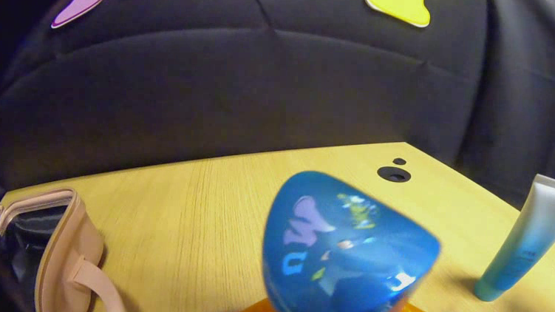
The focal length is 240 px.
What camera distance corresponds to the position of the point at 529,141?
372 mm

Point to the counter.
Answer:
(193, 206)

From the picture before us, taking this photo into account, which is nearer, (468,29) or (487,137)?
(468,29)

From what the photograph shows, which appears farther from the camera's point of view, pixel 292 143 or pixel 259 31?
pixel 292 143

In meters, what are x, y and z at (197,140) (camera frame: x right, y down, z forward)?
(-0.134, -0.032, 0.380)

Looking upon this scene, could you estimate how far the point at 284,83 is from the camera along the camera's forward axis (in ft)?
1.160

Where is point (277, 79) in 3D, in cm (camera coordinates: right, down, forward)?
(-0.5, -13.3, 34.8)

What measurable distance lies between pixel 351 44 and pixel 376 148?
0.244 metres

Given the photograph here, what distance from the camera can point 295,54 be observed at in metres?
0.330

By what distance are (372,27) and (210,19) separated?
0.254 metres

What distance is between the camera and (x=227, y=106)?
0.357 metres

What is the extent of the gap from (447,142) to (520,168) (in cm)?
27.5

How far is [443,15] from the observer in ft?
1.038

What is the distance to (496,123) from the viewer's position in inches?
17.16

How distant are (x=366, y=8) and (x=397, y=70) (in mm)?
148

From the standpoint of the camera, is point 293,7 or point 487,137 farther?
point 487,137

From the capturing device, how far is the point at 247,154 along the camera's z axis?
414 millimetres

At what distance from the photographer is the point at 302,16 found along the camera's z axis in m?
0.294

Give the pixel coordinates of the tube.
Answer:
(531,239)
